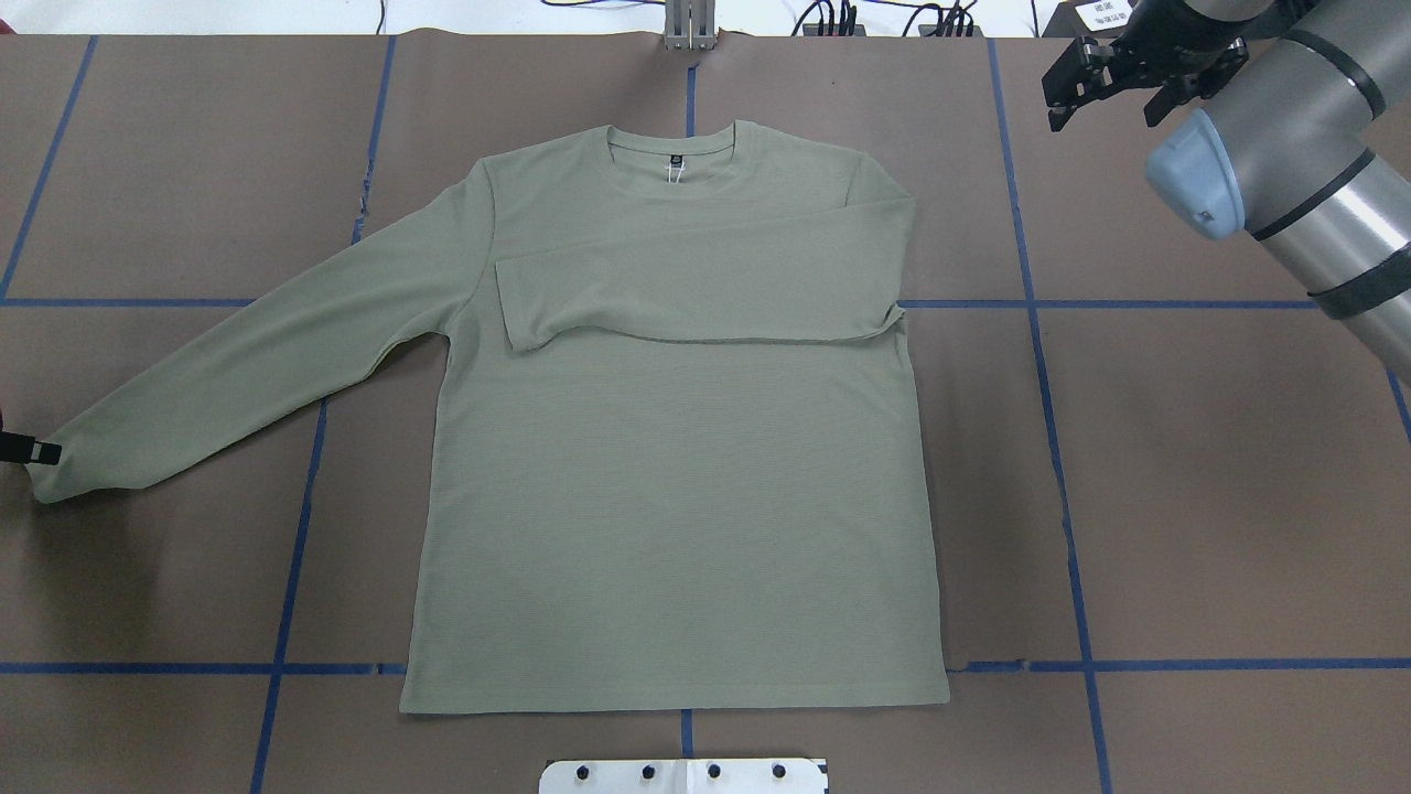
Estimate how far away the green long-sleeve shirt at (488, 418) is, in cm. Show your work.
Actual span ~ 93.0 cm
Endpoints: (58, 427), (919, 408)
Span in pixels = sqrt((919 - 58)**2 + (427 - 408)**2) = 861 px
Focal length ~ 770 px
Depth = focal length * actual span / span in pixels = 770 * 93.0 / 861 = 83.2 cm
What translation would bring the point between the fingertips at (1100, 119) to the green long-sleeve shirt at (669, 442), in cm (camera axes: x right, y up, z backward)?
-40.9, -30.9, -11.2
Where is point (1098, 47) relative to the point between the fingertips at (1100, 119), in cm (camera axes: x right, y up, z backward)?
-5.2, 2.3, 9.8
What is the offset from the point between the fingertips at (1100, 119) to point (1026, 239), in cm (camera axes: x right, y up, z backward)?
1.8, -6.9, -21.1
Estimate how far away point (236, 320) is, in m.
0.879
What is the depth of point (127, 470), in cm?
80.9
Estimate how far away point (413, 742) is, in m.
0.730
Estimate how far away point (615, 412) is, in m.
0.846
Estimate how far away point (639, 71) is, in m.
1.020
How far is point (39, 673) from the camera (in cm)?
73.9
